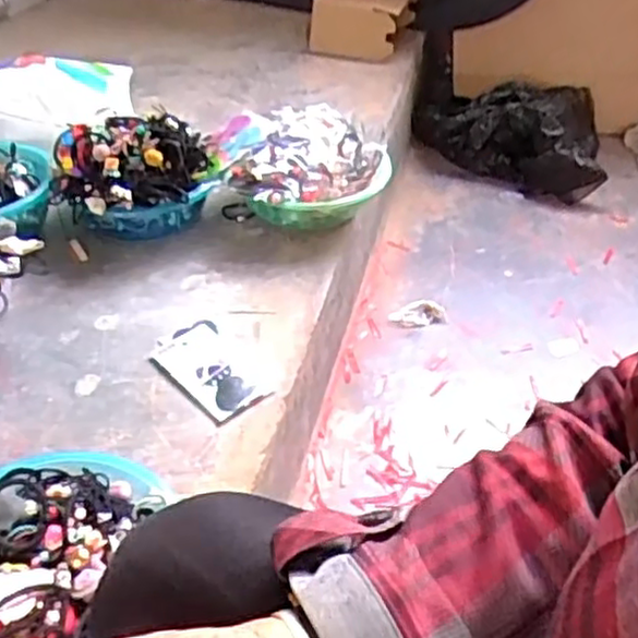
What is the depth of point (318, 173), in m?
1.048
